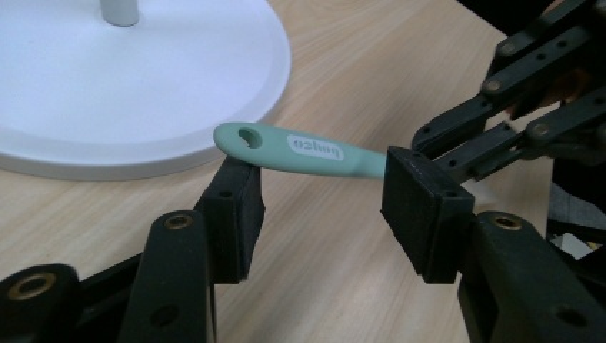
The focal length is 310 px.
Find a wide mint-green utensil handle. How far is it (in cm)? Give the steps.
Pixel: (275, 147)
Opposite edges: (295, 172), (303, 133)
Size in pixels = sqrt((303 - 295)^2 + (172 - 133)^2) = 40 px
True size ≈ 1.3 cm
Distance = focal length * true size / size in pixels = 310 * 1.3 / 40 = 10.1 cm
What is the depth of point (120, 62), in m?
0.17
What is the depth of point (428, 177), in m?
0.08
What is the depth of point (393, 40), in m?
0.30
